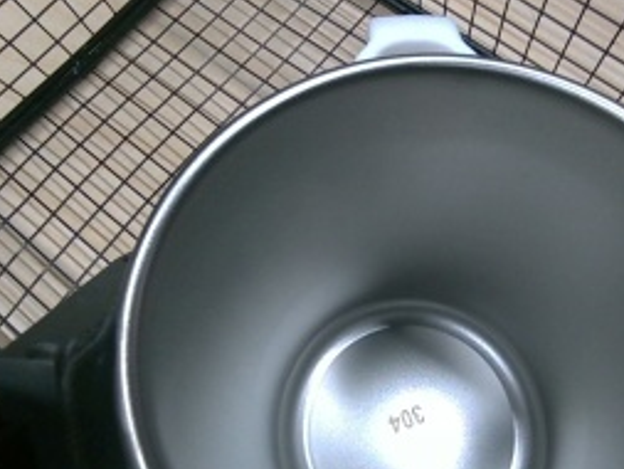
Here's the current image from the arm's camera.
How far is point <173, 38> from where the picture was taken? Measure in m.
0.237 m
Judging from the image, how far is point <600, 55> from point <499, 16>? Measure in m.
0.045 m
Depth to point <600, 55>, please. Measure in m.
0.206 m
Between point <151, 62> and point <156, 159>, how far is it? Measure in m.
0.045 m
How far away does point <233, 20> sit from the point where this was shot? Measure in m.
0.236 m
